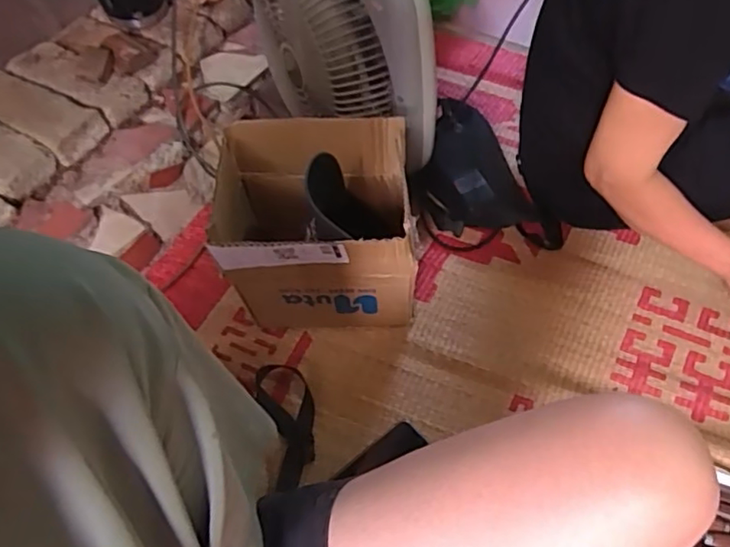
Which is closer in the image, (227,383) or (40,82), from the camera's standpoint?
(227,383)

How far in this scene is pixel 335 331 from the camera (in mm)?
862

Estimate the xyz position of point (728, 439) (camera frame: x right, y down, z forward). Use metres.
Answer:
(0.487, 0.222, 0.701)

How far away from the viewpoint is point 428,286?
2.949ft

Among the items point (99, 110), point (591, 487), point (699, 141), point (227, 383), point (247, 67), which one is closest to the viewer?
point (591, 487)

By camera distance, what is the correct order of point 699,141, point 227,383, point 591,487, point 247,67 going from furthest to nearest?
point 247,67 > point 699,141 > point 227,383 > point 591,487

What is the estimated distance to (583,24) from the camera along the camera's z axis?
0.69m

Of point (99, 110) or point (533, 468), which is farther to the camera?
point (99, 110)

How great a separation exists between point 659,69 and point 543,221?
31.5cm

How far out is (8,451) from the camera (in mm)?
211

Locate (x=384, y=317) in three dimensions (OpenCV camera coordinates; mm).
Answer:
(32, 66, 847)

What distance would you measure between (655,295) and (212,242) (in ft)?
2.10

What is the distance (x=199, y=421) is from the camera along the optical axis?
28.5 cm

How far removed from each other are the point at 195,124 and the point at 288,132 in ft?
0.78

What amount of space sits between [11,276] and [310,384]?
61.2 centimetres

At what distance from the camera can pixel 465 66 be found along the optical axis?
3.946 feet

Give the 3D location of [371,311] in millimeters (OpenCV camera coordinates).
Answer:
(12, 55, 807)

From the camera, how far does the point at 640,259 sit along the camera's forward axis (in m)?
0.89

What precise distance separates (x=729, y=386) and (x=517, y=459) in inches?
23.07

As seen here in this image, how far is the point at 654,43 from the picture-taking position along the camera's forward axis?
24.45 inches

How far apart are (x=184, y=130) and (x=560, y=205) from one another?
22.78 inches

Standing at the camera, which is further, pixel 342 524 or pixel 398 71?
pixel 398 71

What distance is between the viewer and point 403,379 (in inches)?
31.83
